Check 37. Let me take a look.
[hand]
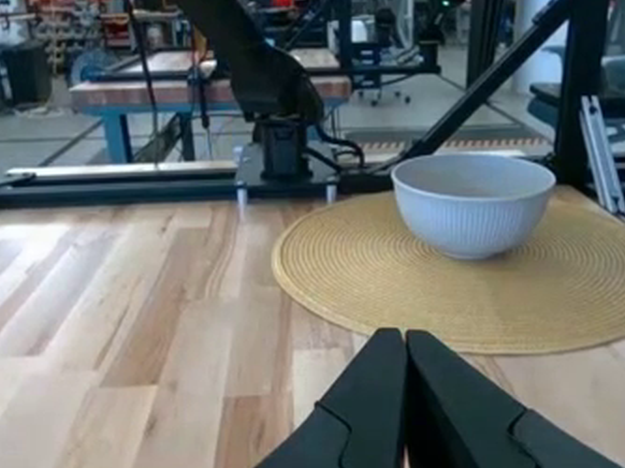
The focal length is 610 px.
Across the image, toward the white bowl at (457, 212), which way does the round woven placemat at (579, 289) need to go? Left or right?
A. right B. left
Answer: B
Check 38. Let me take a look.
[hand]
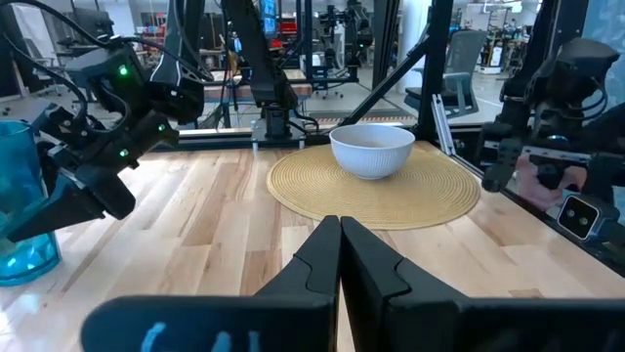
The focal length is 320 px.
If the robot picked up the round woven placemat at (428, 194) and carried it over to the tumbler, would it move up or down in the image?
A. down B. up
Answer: A
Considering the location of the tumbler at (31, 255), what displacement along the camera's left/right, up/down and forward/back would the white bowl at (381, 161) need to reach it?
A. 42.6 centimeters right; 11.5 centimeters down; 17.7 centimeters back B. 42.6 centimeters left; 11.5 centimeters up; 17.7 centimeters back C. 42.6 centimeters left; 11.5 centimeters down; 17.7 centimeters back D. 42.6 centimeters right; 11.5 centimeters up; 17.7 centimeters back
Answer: C
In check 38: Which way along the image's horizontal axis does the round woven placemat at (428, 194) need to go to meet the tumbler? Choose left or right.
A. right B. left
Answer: B
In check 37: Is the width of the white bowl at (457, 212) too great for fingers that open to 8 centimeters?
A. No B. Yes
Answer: B
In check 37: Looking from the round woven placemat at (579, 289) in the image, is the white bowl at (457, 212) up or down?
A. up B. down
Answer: A
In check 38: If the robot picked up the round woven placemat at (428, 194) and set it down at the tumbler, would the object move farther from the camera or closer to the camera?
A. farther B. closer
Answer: B
